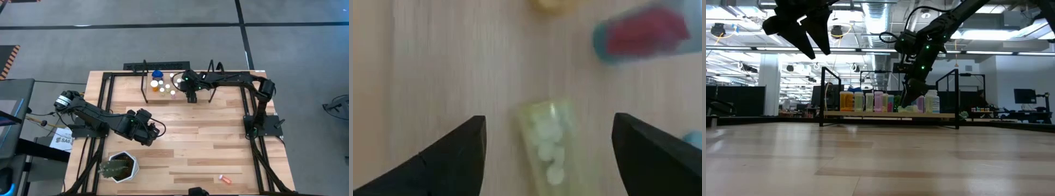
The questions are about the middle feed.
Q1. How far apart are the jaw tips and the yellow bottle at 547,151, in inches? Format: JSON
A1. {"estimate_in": 1.2}

